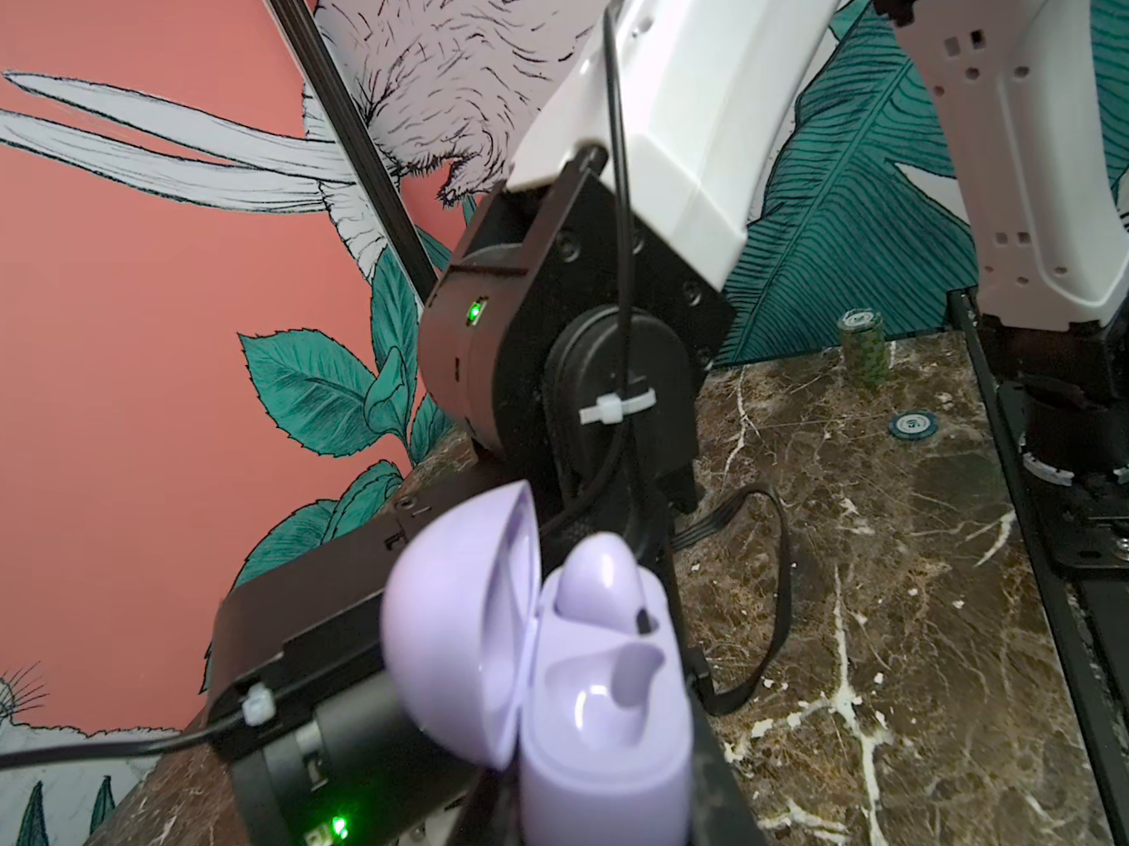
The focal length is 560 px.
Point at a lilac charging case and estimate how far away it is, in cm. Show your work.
Pixel: (605, 746)
Endpoints: (481, 765), (669, 621)
Size in pixels = √((669 - 481)² + (765 - 621)²) = 237 px
Physical size ≈ 2.8 cm
Depth = focal length × physical size / size in pixels = 560 × 2.8 / 237 = 6.6 cm
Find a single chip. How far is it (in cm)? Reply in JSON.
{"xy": [916, 425], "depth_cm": 50.8}
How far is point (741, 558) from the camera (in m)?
0.46
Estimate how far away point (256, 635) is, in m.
0.13
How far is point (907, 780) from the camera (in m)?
0.30
